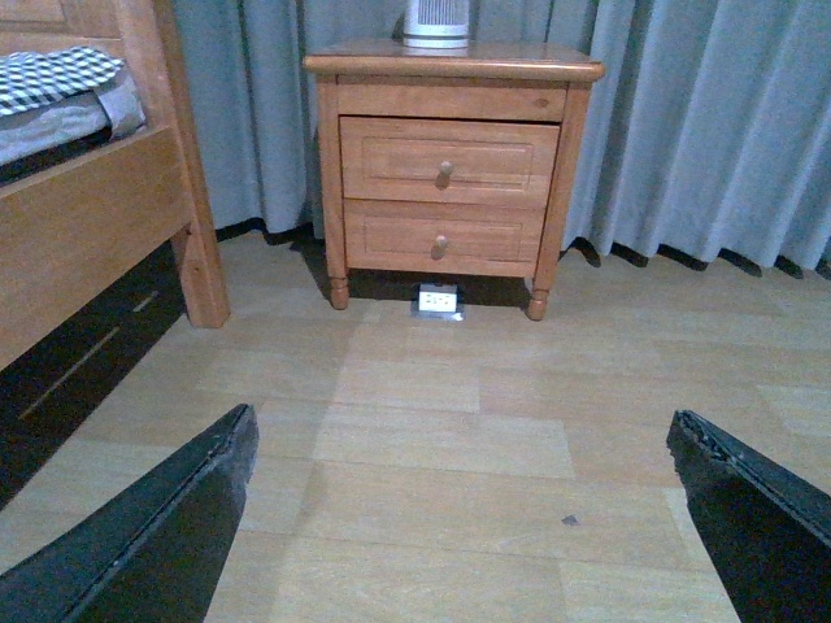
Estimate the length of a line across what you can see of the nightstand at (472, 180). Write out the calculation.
Actual span ≈ 43.6 cm
Opposite edges: (322, 176), (571, 183)
Span in the image = √((571 - 322)² + (183 - 176)²) = 249 px
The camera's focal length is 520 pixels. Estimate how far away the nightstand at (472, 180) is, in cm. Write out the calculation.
Distance from the camera = focal length × actual span / span in the image = 520 × 43.6 / 249 = 91.1 cm
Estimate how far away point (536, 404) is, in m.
0.88
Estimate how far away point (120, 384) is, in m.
0.89
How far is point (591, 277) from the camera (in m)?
1.28
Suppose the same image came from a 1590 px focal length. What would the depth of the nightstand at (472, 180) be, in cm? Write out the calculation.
Distance from the camera = focal length × actual span / span in the image = 1590 × 43.6 / 249 = 278.4 cm
